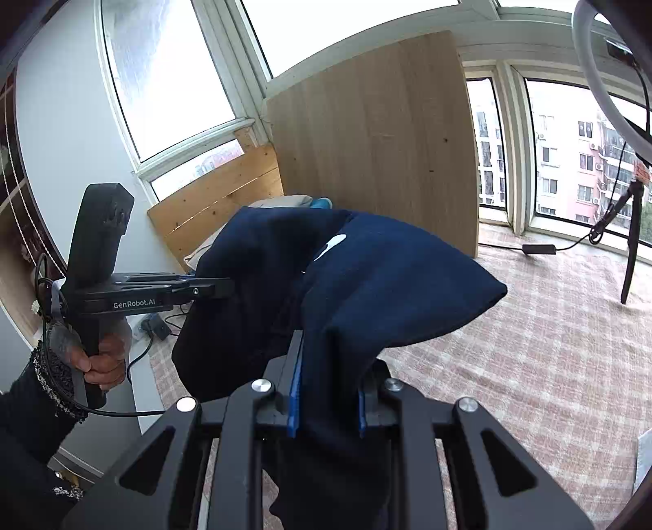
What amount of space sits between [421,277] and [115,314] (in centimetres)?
19.7

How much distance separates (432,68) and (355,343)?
1.469 ft

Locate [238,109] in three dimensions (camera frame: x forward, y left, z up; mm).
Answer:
(635, 274, 515)

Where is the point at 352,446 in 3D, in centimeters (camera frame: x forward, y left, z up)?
(8.2, -1.0, -6.9)

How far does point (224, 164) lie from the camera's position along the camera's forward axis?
24.65 inches

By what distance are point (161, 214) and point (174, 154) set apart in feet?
0.584

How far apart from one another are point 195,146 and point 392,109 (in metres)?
0.544

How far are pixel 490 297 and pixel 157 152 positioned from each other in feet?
2.728

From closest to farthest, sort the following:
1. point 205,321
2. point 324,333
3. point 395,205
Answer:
point 324,333
point 205,321
point 395,205

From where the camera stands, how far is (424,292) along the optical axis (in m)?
0.089

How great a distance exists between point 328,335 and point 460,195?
0.399 m

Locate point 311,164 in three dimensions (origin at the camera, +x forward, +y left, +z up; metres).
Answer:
(0.566, 0.034, 0.260)

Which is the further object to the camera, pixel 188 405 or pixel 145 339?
pixel 145 339

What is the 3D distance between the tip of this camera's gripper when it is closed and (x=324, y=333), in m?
0.038

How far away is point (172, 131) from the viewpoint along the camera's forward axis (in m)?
0.577

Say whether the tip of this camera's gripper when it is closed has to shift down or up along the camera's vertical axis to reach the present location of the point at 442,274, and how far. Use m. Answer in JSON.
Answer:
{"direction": "up", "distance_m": 0.036}

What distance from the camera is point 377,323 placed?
8.5cm

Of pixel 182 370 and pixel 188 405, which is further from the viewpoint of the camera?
pixel 182 370

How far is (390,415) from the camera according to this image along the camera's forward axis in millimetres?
67

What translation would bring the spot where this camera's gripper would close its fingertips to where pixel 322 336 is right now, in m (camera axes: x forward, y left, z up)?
(-0.035, 0.002, 0.012)

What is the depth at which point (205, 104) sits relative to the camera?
60.7cm

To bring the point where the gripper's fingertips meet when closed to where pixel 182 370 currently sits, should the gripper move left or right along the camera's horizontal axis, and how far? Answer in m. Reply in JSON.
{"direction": "left", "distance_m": 0.133}

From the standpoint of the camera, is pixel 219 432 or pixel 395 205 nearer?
pixel 219 432

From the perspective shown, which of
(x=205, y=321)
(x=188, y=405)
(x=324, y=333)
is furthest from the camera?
(x=205, y=321)

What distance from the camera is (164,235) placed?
0.548 metres

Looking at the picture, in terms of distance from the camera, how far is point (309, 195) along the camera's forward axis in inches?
24.46

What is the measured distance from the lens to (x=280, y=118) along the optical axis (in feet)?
1.829
